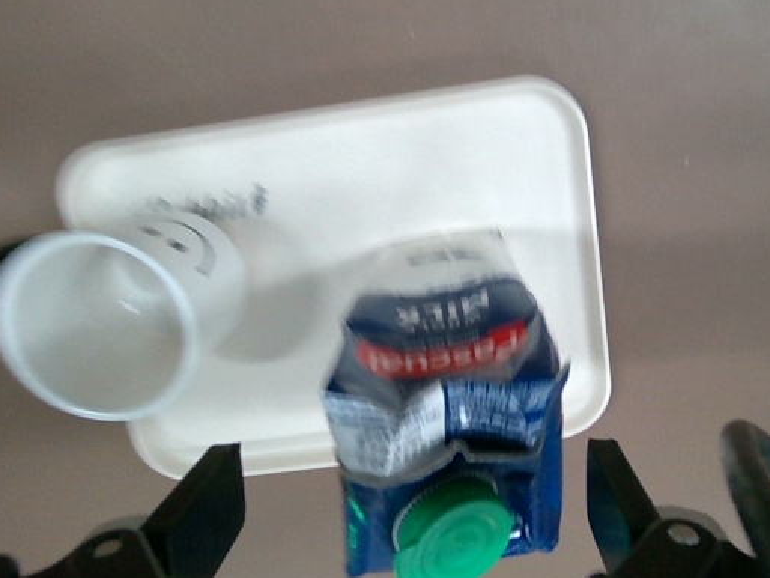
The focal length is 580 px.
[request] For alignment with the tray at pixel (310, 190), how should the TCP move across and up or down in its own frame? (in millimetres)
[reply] You'd move 70 millimetres left and 67 millimetres up.
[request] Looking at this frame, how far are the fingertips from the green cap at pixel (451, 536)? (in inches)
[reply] 1.0 inches away.
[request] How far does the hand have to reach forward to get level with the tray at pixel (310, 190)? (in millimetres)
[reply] That'd be 181 millimetres.
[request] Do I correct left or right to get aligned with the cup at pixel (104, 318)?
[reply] Looks like left.
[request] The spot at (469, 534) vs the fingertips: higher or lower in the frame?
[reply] The spot at (469, 534) is lower in the frame.
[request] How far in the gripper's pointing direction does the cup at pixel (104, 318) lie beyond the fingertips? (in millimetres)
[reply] Looks like 150 millimetres.
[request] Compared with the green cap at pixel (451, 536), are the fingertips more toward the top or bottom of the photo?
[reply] The fingertips are closer to the top edge than the green cap at pixel (451, 536).
